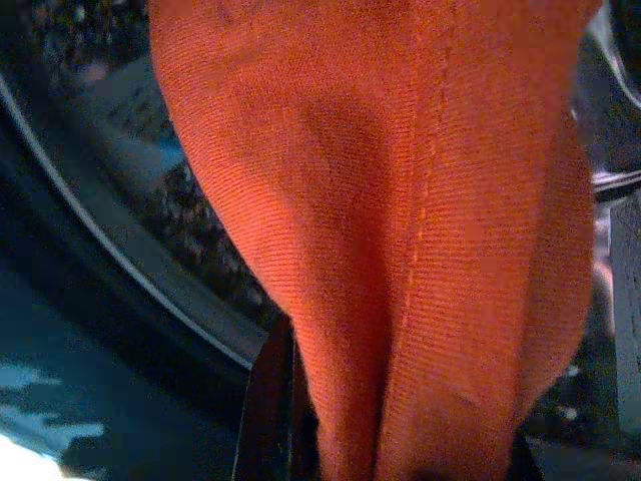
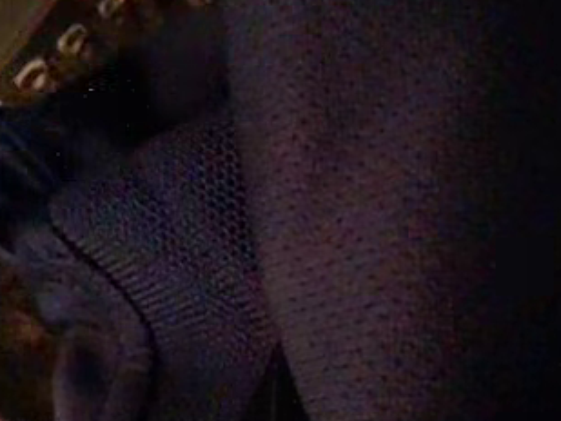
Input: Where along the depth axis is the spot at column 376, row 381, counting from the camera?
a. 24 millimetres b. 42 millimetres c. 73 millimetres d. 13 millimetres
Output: c. 73 millimetres
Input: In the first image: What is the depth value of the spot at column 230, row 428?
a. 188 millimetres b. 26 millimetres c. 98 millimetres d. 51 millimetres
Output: a. 188 millimetres
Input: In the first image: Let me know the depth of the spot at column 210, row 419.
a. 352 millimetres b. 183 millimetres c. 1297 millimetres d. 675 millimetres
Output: b. 183 millimetres
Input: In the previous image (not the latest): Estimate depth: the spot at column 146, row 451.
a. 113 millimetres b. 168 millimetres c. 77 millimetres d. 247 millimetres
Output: b. 168 millimetres
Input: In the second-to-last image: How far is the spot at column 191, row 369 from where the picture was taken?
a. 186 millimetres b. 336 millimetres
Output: a. 186 millimetres
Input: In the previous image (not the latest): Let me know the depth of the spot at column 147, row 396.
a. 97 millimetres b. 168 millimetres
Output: b. 168 millimetres
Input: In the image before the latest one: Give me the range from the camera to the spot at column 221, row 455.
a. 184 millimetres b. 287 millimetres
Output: a. 184 millimetres
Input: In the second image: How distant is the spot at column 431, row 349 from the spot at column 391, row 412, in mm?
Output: 8 millimetres
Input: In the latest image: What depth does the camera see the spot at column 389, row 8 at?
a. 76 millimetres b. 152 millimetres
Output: a. 76 millimetres
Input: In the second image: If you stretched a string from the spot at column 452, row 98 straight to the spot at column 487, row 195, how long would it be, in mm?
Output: 11 millimetres
